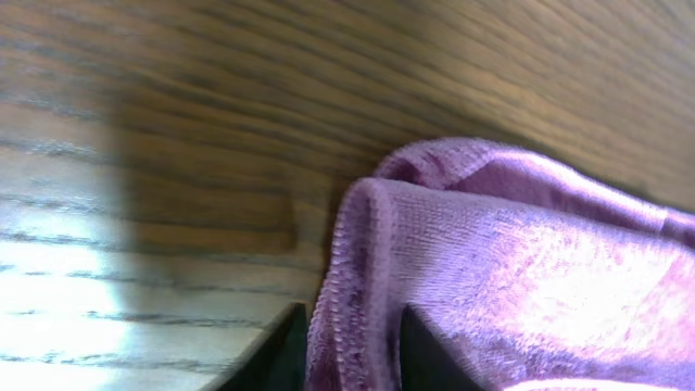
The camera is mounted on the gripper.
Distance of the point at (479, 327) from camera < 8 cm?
no
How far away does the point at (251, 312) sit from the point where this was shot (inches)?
4.5
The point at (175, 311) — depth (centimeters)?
10.3
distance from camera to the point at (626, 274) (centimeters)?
16.6
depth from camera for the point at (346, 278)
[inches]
4.1
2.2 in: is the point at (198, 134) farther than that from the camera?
yes
